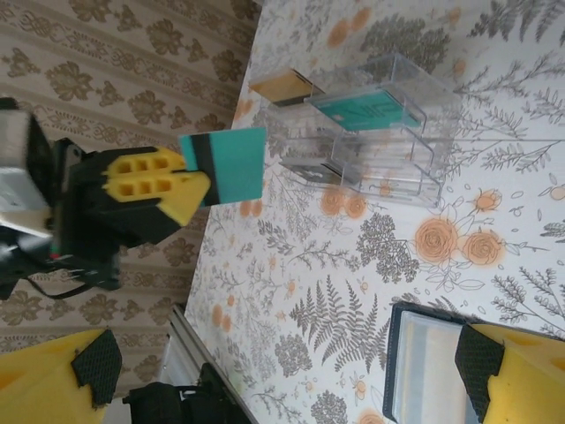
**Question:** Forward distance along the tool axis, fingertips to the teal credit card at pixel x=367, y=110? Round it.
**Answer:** 0.24 m.

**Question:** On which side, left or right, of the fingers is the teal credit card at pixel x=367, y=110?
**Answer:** Right.

